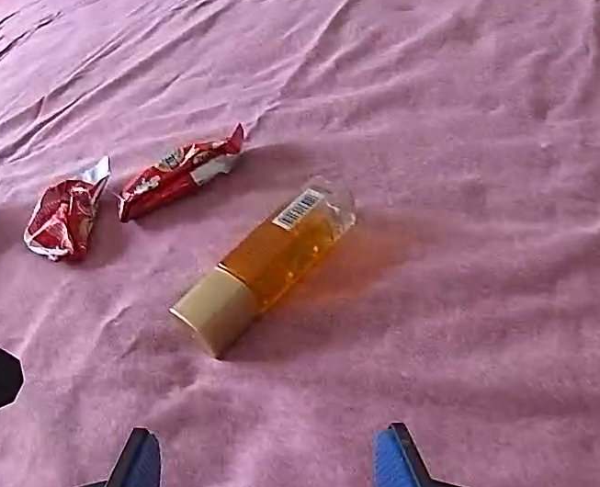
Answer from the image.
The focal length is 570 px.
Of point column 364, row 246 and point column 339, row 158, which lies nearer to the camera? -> Point column 364, row 246.
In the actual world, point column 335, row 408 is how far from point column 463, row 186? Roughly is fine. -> Approximately 16 cm.
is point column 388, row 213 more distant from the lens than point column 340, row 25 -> Nope.
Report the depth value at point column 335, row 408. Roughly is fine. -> Approximately 25 cm.
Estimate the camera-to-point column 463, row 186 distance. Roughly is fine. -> Approximately 34 cm.
